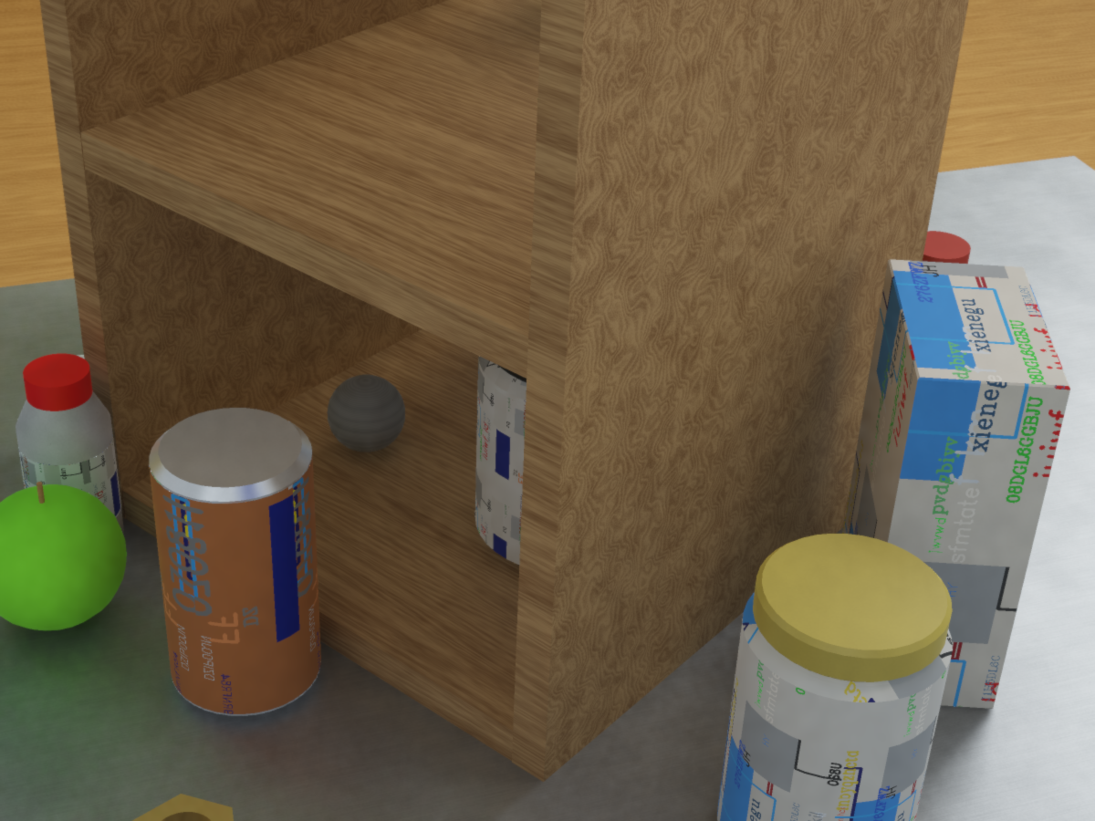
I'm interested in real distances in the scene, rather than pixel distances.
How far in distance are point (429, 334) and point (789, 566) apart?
396 millimetres

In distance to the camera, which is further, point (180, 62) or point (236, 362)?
point (236, 362)

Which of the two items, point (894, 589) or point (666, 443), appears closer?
point (894, 589)

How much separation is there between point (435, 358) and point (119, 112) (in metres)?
0.264

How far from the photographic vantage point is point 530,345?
61.9 cm

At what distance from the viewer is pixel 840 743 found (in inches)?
24.56

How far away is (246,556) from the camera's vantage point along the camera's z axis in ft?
2.288

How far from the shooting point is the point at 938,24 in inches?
29.31

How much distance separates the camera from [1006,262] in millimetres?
1134

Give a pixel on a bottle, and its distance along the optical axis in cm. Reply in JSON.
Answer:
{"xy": [67, 431], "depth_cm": 79.8}

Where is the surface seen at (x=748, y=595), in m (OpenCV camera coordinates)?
(0.095, 0.088, 0.819)

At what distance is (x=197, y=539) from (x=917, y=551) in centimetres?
29.8

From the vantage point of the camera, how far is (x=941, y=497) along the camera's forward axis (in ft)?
2.328

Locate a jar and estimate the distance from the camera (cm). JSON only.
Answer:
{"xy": [836, 684], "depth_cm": 61.4}

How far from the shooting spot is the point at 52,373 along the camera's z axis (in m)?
0.797

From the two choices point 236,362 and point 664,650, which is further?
point 236,362

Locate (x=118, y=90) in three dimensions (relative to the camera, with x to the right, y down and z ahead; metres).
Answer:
(-0.188, -0.140, 0.757)

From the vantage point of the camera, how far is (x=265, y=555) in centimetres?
70.1

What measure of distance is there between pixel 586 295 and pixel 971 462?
0.639 feet
